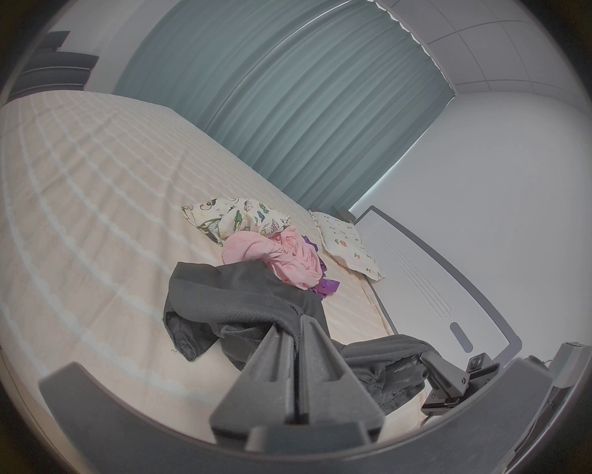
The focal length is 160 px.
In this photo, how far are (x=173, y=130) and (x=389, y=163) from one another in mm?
1924

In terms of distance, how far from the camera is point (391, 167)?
152.7 centimetres

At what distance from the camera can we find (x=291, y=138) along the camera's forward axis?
1.383 meters

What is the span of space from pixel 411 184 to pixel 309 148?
998 mm

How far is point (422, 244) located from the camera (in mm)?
801

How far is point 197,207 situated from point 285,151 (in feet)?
4.428

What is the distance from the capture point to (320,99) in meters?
1.202

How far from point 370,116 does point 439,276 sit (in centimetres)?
155.0

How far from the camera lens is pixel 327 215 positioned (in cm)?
133.3

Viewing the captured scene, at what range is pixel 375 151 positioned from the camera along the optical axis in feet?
4.779

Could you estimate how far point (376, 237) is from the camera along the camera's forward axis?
1.140 m

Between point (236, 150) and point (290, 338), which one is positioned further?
point (236, 150)

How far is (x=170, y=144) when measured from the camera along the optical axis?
1.610ft

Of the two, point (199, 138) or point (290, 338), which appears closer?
point (290, 338)

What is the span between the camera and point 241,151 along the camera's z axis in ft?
4.627

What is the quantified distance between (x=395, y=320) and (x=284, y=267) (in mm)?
730

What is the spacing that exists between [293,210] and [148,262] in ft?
3.045

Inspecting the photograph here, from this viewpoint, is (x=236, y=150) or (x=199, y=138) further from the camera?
(x=236, y=150)

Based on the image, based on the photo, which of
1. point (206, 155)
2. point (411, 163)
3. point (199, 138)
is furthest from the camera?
point (411, 163)

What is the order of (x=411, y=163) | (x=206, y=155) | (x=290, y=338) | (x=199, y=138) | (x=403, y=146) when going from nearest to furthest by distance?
(x=290, y=338) → (x=206, y=155) → (x=199, y=138) → (x=411, y=163) → (x=403, y=146)

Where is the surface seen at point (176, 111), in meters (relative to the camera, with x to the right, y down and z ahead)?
(-1.215, -1.283, 1.126)

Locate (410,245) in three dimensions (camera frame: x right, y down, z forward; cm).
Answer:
(72.3, 5.1, 87.3)

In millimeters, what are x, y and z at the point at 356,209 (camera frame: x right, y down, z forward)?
(657, -301, 1645)
